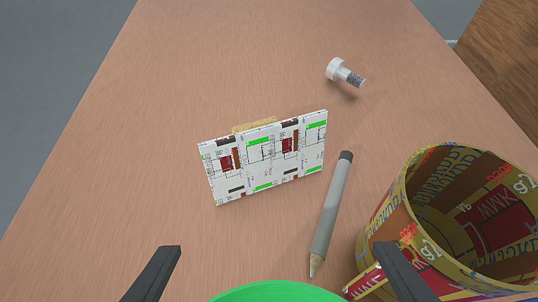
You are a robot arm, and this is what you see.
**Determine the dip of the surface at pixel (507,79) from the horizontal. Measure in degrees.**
approximately 90°

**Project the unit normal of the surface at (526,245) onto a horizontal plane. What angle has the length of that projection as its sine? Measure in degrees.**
approximately 87°

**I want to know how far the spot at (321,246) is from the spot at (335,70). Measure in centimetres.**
approximately 23.9 cm

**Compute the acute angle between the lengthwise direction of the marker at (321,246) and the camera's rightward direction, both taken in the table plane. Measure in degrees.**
approximately 67°

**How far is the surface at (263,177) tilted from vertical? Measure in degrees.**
approximately 13°

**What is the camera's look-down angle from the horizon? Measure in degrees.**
approximately 52°

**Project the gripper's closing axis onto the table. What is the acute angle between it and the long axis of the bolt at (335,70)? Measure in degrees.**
approximately 46°

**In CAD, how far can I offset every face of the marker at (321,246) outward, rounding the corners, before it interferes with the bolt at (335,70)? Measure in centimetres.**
approximately 11.2 cm

